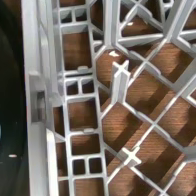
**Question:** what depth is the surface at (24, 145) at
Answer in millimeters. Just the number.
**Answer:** 282

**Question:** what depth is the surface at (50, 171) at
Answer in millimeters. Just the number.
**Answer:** 196

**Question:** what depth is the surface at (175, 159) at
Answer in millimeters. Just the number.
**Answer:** 280

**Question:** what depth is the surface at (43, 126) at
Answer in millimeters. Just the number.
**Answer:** 192

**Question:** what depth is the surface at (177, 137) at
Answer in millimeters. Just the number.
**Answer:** 285

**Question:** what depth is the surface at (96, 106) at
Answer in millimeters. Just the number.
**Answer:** 275

